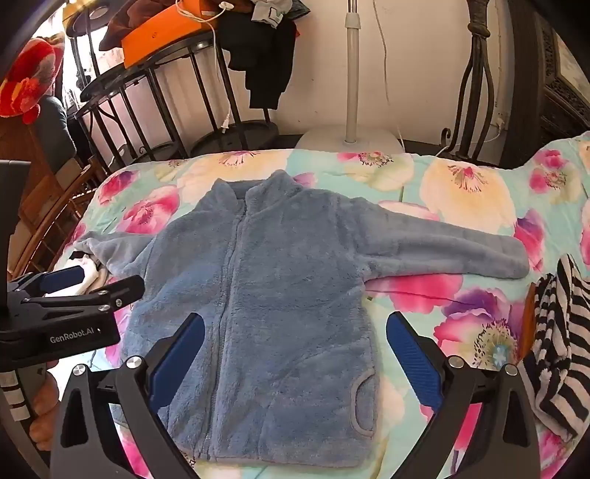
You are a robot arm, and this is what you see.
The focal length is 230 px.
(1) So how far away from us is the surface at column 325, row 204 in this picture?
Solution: 36.6 centimeters.
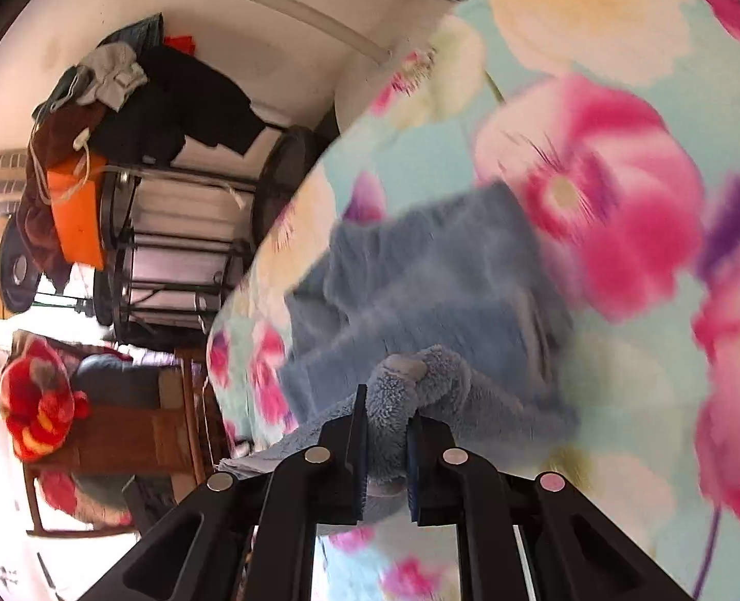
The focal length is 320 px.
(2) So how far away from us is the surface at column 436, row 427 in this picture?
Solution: 9.1 centimeters.
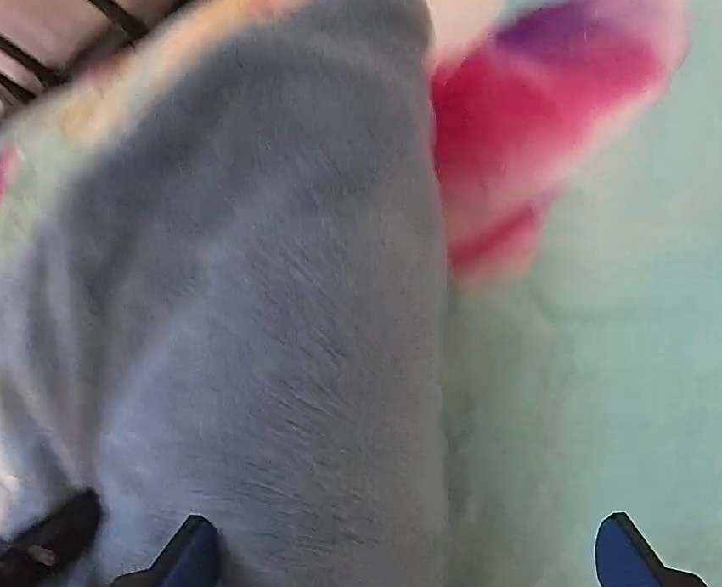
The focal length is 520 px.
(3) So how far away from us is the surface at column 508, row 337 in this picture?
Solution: 16.0 centimeters.
